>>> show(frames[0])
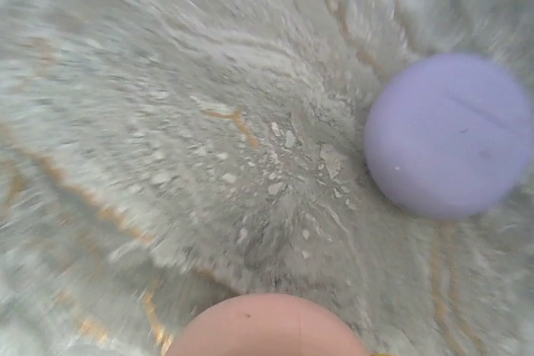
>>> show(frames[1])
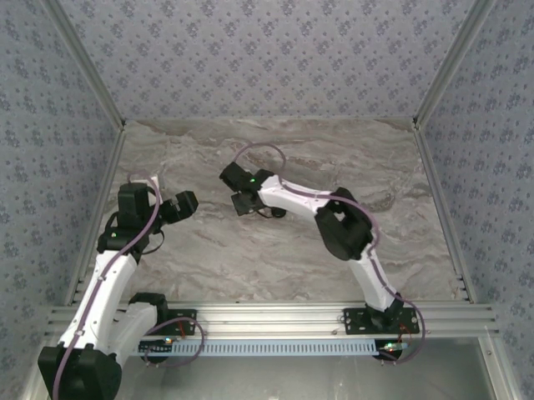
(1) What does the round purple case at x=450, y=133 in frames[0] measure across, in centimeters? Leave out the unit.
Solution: 4.9
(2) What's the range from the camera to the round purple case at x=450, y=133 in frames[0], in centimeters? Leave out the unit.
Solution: 11.1
